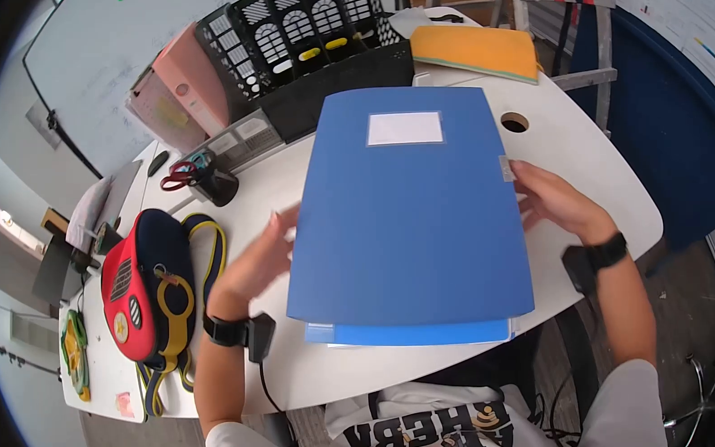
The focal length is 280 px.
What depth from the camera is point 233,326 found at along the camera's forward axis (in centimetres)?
30.9

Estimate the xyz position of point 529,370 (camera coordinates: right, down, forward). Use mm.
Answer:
(365, 323, 453)

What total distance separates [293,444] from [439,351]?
29.9 centimetres

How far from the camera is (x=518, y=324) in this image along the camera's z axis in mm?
259

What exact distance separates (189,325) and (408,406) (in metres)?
0.414

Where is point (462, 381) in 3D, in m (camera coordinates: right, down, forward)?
(0.175, 0.275, 0.400)

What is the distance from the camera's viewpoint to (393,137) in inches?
12.25

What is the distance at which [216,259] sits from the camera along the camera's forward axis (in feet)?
1.617

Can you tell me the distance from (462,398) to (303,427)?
0.982m

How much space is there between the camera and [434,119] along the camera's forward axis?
318 mm

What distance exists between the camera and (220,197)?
54.3 cm

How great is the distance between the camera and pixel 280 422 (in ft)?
1.262

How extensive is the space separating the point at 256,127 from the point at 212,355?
16.49 inches

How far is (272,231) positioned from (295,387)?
9.68 inches

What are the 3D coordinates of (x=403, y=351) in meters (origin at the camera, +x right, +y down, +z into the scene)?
(0.057, 0.172, 0.339)

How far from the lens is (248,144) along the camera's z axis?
557mm

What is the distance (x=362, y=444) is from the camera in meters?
0.303

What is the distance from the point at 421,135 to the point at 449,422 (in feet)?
1.246
